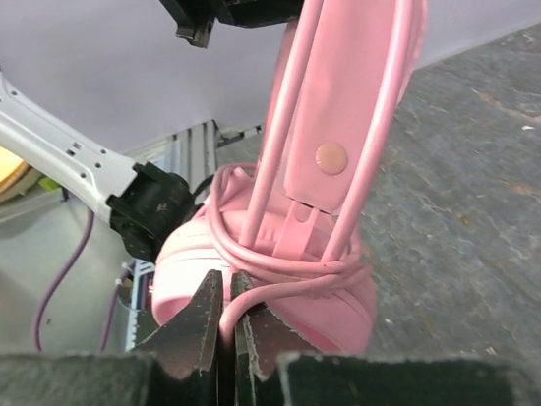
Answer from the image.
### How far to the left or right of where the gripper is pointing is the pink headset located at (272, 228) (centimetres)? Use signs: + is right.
1.7

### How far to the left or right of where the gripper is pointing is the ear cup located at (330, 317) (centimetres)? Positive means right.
3.9

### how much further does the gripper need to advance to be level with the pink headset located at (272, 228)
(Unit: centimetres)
1.8

